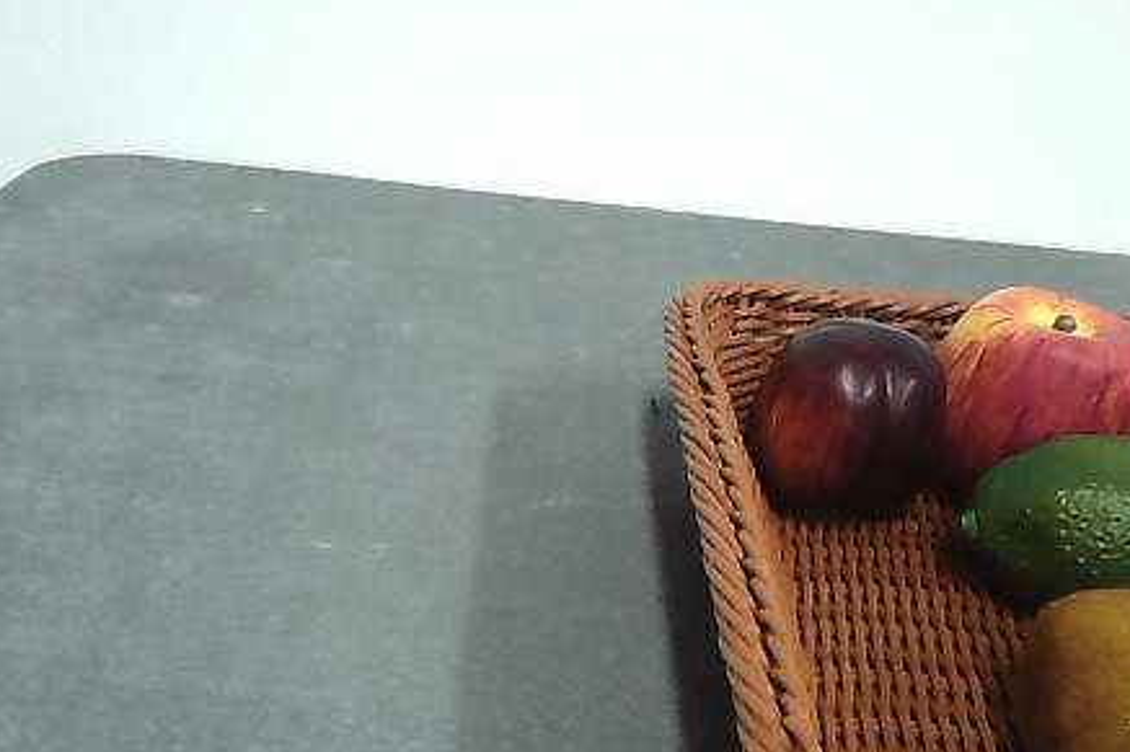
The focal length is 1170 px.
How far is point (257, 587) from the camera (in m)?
0.34
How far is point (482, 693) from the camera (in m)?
0.32
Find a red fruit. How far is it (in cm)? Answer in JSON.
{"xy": [844, 414], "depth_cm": 36.6}
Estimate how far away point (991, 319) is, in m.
0.39
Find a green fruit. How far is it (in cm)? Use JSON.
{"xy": [1082, 510], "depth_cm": 32.9}
